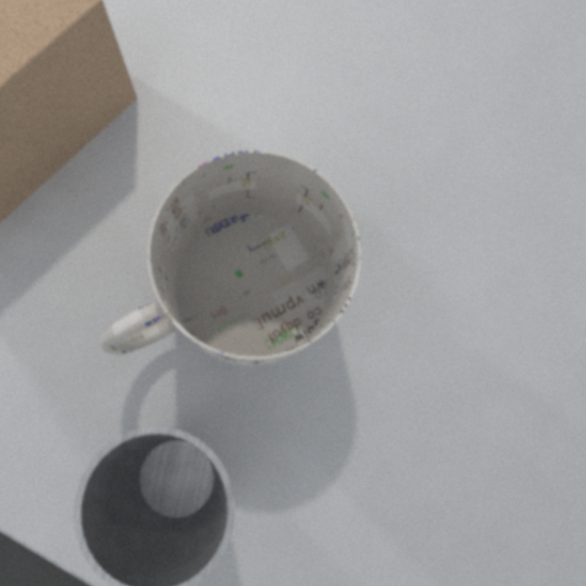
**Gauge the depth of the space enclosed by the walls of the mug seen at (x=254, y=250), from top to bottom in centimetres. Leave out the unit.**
11

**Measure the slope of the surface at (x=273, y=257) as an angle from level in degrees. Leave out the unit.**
0

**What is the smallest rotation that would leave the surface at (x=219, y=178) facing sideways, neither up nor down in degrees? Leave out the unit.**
0

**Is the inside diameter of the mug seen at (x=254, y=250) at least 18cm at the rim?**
No

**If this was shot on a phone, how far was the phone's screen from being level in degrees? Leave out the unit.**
9

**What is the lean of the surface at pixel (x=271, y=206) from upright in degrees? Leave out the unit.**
1

